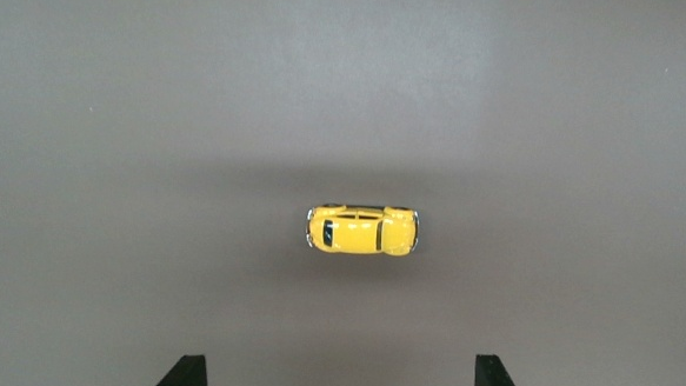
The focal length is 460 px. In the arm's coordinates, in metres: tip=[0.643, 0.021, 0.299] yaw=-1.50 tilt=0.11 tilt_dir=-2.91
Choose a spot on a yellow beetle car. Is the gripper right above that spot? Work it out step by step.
Yellow beetle car: at (350, 228)
Where the gripper would land: (355, 194)
Error right in the picture ≈ -0.005 m
Error up in the picture ≈ -0.025 m
Picture right, in the arm's axes = (cos(yaw), sin(yaw)) = (cos(-1.50), sin(-1.50)) = (0.071, -0.997)
Picture up, in the arm's axes = (-sin(yaw), cos(yaw)) = (0.997, 0.071)
Move = error right × picture right + error up × picture up = -0.005 × (0.071, -0.997) + (-0.025) × (0.997, 0.071) = (-0.025, 0.003) m
Target = tip + move = (0.643, 0.021) + (-0.025, 0.003) = (0.618, 0.024) m
Length of the move = √((-0.025)² + 0.003²) = 0.025 m
Lined up (within 0.02 m)? 0.025 ≥ 0.02, so no
